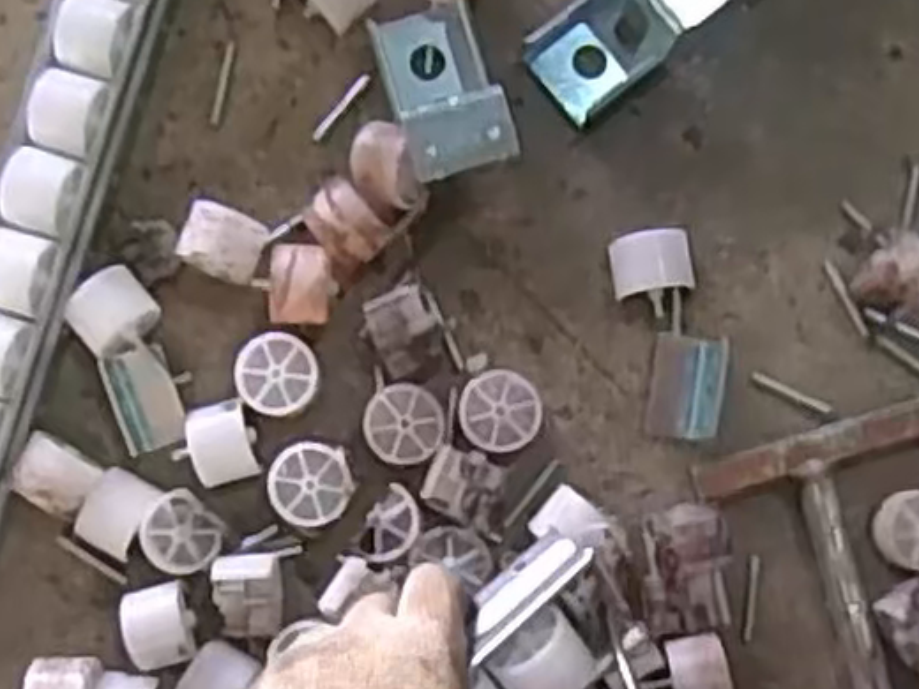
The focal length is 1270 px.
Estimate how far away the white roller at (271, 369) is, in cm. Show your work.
Edges: (276, 330), (276, 419)
True size: about 3.9 cm
Size in the image = 419 - 330 = 89 px
Depth = focal length * true size / size in the image = 1270 * 3.9 / 89 = 55.7 cm
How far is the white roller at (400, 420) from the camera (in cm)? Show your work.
Edges: (361, 425), (449, 425)
True size: about 3.8 cm
Size in the image = 449 - 361 = 88 px
Depth = focal length * true size / size in the image = 1270 * 3.8 / 88 = 54.8 cm
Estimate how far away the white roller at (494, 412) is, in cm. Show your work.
Edges: (499, 368), (499, 457)
True size: about 3.9 cm
Size in the image = 457 - 368 = 89 px
Depth = focal length * true size / size in the image = 1270 * 3.9 / 89 = 55.7 cm
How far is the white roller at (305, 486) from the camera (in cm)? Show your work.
Edges: (310, 440), (310, 533)
True size: about 4.1 cm
Size in the image = 533 - 440 = 93 px
Depth = focal length * true size / size in the image = 1270 * 4.1 / 93 = 56.0 cm
